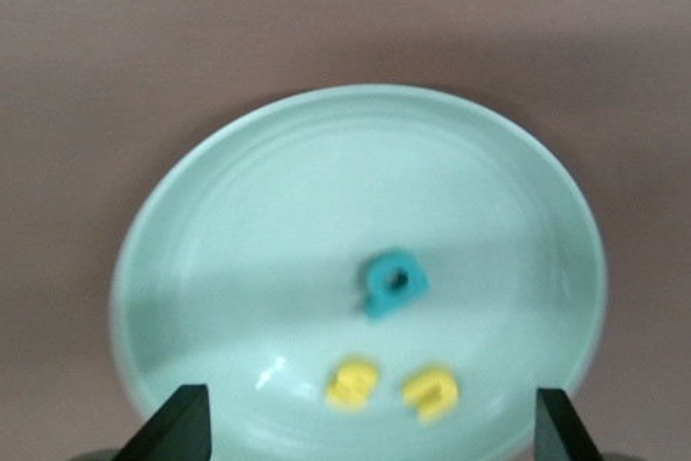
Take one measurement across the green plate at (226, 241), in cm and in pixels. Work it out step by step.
Physical span ≈ 20.0 cm
Opposite edges: (110, 299), (605, 299)
Span in the image = 605 − 110 = 495 px
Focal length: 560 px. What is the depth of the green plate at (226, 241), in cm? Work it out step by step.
Distance = focal length × physical span ÷ span in the image = 560 × 20.0 ÷ 495 = 22.6 cm
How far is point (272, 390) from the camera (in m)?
0.259
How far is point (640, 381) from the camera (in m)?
0.294
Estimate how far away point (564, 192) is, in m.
0.220
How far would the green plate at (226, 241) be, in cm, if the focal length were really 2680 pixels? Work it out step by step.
Distance = focal length × physical span ÷ span in the image = 2680 × 20.0 ÷ 495 = 108.3 cm
